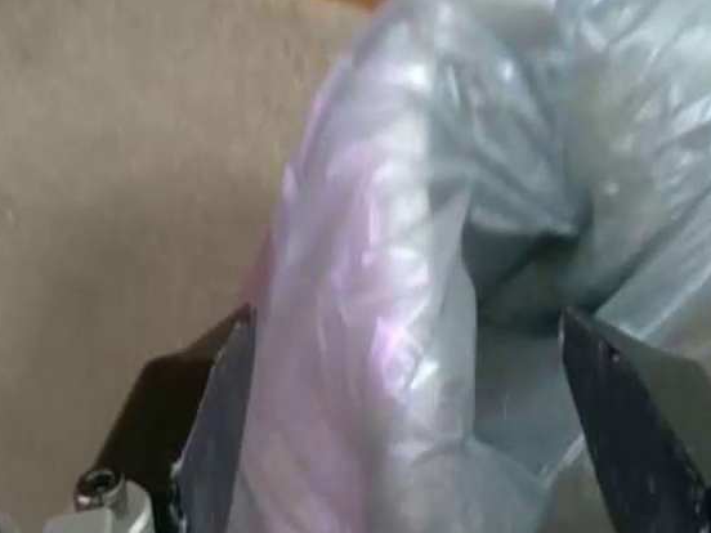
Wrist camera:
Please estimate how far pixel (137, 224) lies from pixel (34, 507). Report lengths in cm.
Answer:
about 14.1 cm
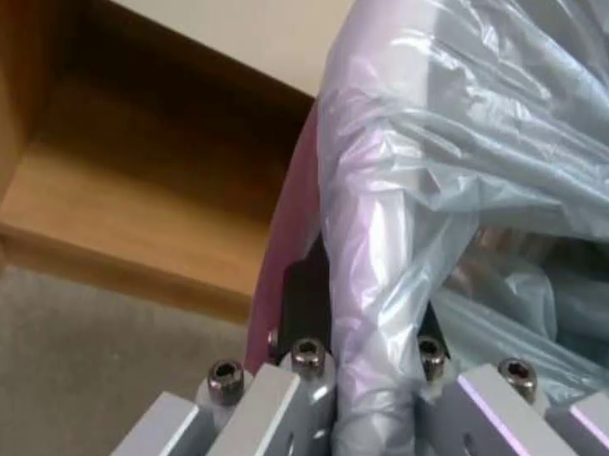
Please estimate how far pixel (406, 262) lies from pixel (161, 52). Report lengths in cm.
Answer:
about 59.4 cm
